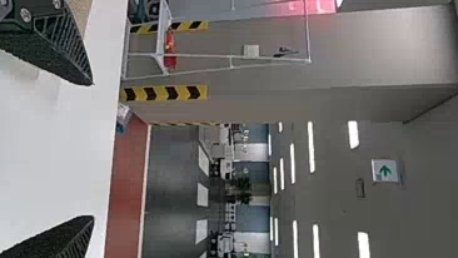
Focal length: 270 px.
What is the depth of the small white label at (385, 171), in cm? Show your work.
Actual size ~ 20.5 cm
Opposite edges: (385, 160), (385, 180)
Size in pixels = 180 - 160 = 20 px
Depth = focal length * actual size / size in pixels = 270 * 20.5 / 20 = 276.8 cm
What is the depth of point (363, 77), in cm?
205.8
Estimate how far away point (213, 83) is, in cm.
226.6
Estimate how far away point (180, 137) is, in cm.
491.9
